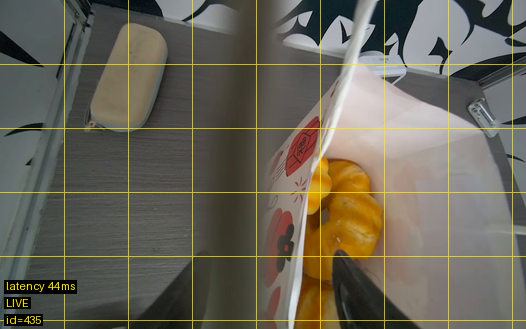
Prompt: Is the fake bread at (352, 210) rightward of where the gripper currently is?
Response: Yes

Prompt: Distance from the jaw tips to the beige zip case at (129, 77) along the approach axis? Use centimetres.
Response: 26.1 cm

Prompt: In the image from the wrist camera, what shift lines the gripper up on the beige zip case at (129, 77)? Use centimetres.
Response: Left: 22.3 cm, up: 6.2 cm

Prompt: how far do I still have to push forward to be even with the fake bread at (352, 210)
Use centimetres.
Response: 9.5 cm

